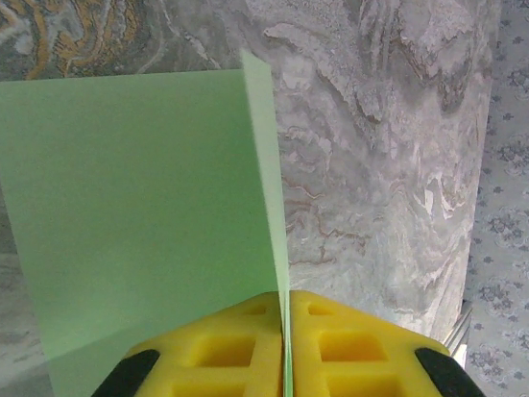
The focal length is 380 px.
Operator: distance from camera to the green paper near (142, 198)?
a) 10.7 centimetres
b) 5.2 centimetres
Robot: a)
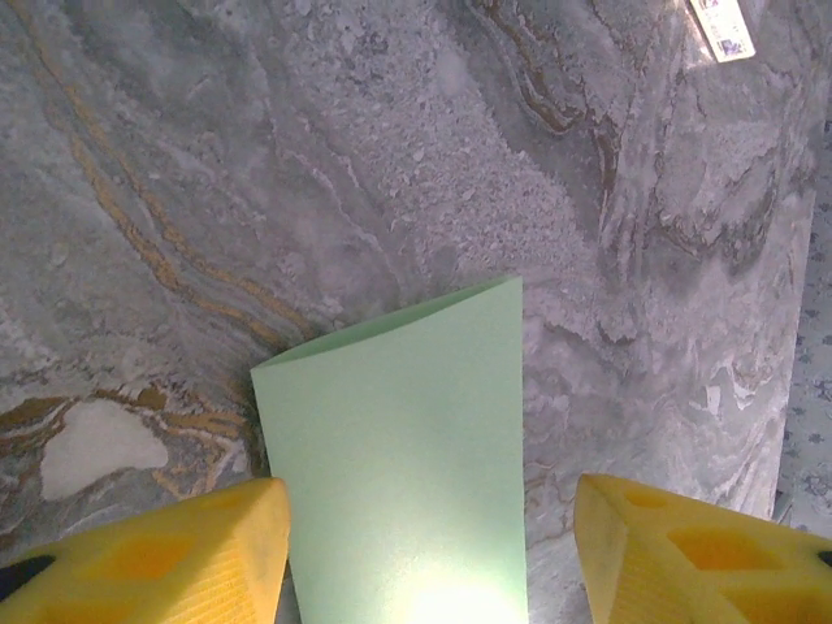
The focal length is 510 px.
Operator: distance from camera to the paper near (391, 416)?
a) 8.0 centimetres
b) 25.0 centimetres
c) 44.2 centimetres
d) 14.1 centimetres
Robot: d)
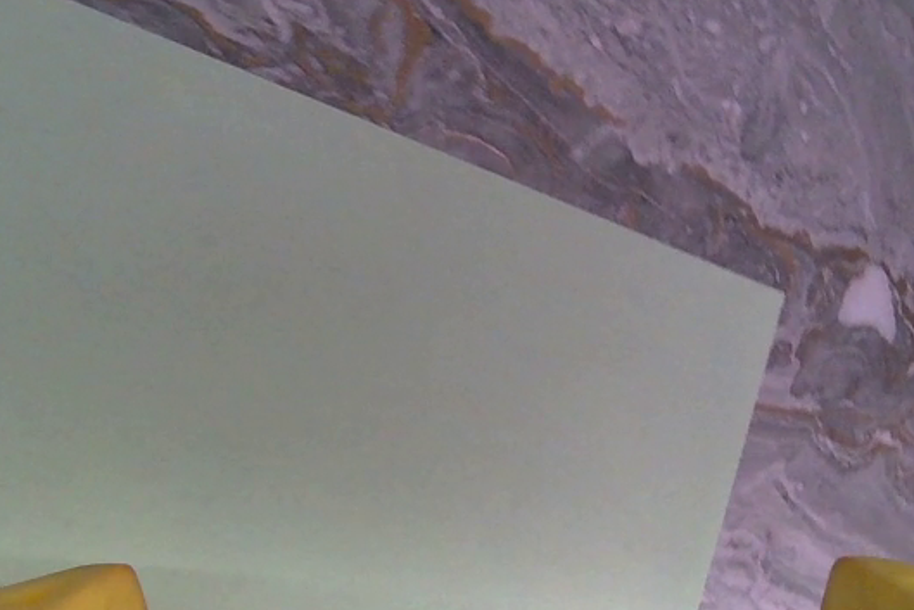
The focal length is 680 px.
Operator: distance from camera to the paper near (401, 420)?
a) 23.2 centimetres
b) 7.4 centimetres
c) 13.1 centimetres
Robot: c)
